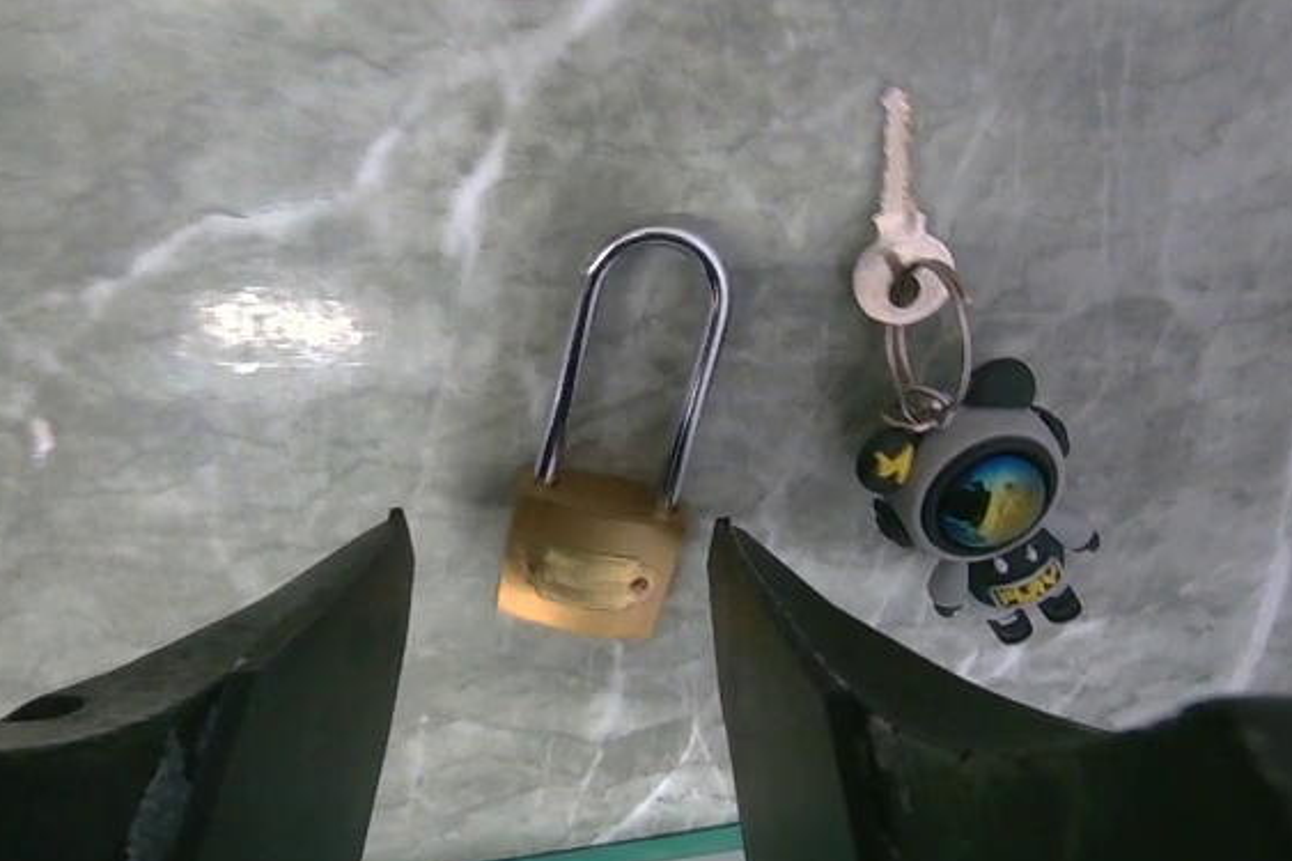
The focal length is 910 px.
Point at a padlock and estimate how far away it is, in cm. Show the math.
Position in the image: (595, 540)
Opposite edges: (576, 631), (659, 227)
Size in the image = sqrt((659 - 576)**2 + (631 - 227)**2) = 412 px
Real size ~ 7.2 cm
Depth = focal length * real size / size in the image = 910 * 7.2 / 412 = 15.9 cm
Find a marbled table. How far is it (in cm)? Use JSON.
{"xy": [180, 161], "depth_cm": 13.9}
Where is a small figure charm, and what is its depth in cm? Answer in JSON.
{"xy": [978, 501], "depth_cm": 13.5}
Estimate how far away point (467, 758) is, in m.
0.193
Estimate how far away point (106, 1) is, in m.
0.129
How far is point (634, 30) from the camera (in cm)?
12.8
